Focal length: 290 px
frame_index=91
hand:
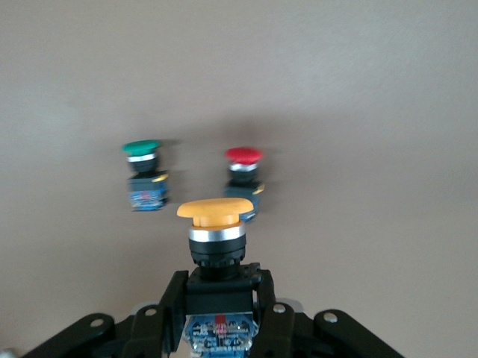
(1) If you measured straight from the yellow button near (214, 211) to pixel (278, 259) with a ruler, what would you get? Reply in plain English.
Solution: They're about 0.236 meters apart.
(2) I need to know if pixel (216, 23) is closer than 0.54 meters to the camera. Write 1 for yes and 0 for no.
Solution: 1
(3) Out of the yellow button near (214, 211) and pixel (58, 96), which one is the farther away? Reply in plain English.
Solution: pixel (58, 96)
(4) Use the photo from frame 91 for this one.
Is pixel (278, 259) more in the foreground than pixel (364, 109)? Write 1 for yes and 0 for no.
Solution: 0
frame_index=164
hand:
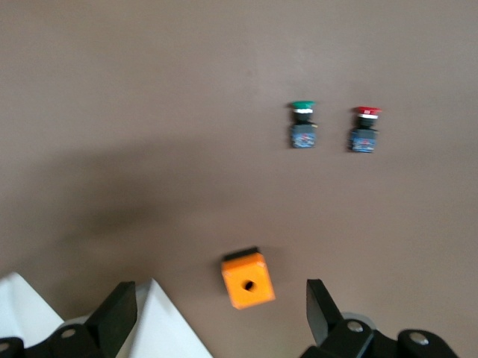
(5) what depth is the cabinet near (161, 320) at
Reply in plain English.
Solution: That's 0.491 meters.
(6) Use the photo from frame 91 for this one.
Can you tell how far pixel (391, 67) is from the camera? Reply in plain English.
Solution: It's roughly 0.284 meters from the lens.
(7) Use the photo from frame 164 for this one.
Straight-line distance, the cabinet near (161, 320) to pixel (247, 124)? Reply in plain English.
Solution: It's about 0.368 meters.
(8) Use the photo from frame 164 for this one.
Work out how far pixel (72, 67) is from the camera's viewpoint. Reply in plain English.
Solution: 0.460 meters, roughly.
